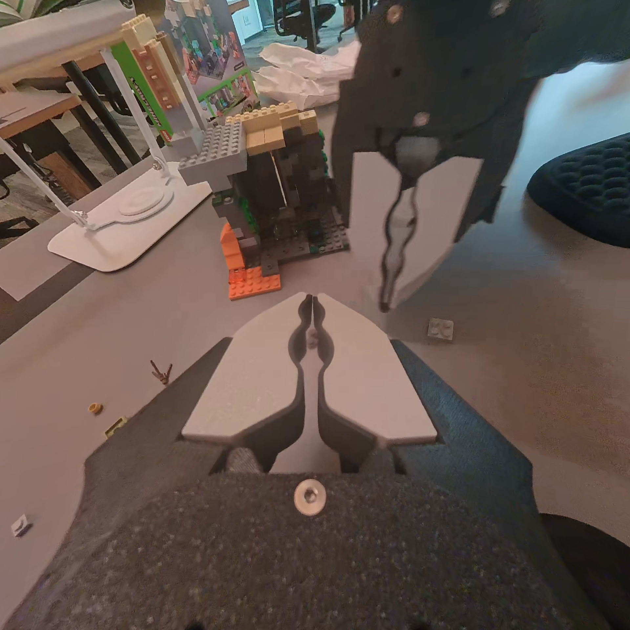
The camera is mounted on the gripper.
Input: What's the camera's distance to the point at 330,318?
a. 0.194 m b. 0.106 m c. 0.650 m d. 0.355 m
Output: b. 0.106 m
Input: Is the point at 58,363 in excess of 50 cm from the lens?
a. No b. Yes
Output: a. No
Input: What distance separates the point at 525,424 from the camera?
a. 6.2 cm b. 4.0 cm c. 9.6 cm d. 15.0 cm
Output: d. 15.0 cm
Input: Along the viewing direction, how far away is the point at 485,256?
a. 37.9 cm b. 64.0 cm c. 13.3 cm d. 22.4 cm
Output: d. 22.4 cm
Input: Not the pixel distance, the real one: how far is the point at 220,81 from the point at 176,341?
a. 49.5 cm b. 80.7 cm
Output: a. 49.5 cm
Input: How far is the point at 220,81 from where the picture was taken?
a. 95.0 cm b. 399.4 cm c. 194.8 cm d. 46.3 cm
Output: d. 46.3 cm
